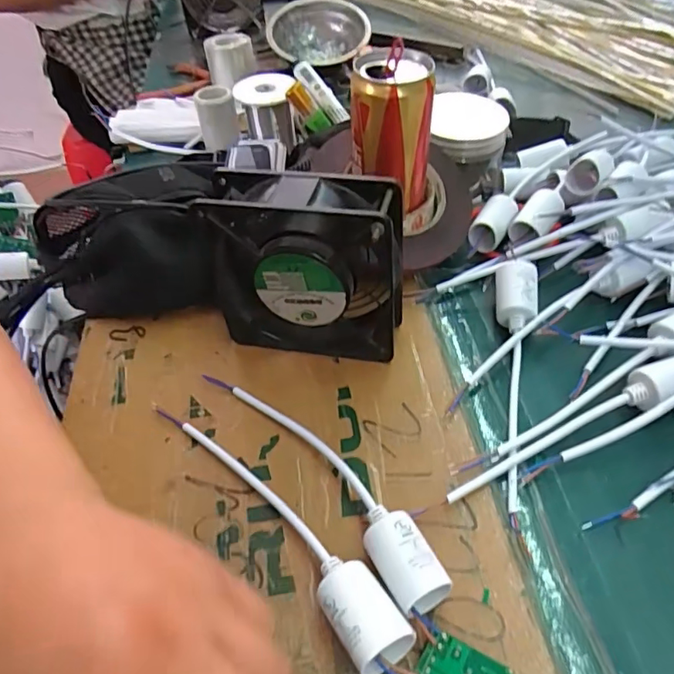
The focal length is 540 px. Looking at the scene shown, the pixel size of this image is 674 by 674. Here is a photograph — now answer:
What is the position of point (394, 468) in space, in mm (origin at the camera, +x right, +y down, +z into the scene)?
(35, 78, 319)

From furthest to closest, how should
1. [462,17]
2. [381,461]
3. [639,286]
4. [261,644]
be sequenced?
[462,17] → [639,286] → [381,461] → [261,644]

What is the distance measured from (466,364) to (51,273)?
0.348 meters

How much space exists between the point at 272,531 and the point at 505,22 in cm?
78.6

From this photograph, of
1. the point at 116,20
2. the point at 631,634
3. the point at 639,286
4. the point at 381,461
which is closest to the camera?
the point at 631,634

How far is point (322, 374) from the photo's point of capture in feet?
1.233

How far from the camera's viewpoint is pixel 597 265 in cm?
39.2

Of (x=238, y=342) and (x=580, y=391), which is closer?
(x=580, y=391)

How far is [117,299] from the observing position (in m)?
0.444

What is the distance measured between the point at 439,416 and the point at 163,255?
0.756ft

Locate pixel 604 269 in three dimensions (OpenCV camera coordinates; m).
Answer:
(0.192, -0.049, 0.385)

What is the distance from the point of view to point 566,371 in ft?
1.165

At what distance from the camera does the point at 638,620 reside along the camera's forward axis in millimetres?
256

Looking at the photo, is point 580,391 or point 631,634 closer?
point 631,634

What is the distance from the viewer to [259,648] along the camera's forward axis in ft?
0.628

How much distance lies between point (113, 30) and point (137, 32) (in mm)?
51

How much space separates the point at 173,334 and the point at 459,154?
281 mm

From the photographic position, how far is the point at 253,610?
0.684 ft

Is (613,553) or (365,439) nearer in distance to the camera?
(613,553)

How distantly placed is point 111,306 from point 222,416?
162 millimetres

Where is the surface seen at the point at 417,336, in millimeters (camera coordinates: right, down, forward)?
(59, 0, 393)

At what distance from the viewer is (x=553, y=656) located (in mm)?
246

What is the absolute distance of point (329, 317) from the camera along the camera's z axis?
1.168 feet
